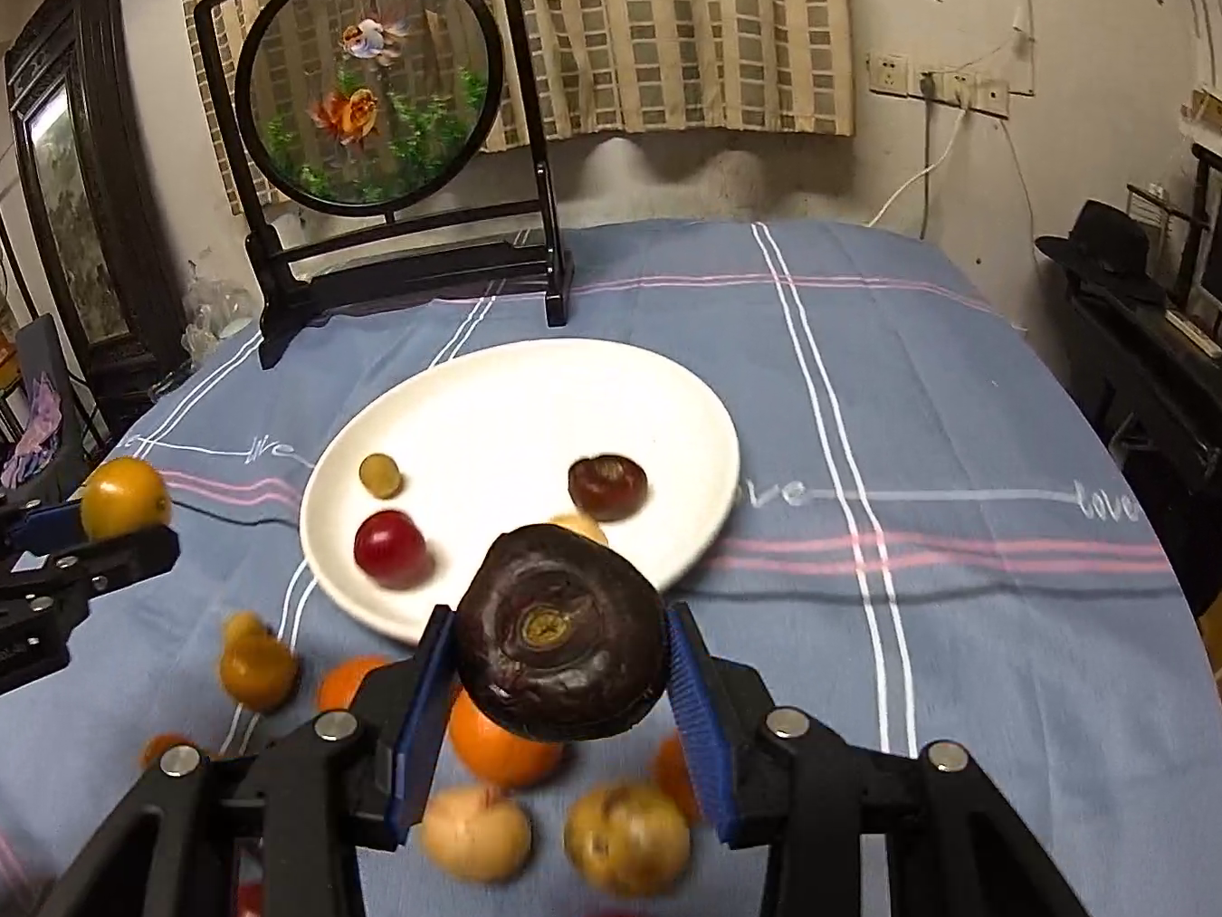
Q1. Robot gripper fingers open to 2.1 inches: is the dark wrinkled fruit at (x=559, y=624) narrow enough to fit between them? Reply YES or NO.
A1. YES

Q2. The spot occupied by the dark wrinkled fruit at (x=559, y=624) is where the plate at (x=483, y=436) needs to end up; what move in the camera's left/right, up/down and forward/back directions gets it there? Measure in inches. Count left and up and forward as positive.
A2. -2.1, -2.2, -10.6

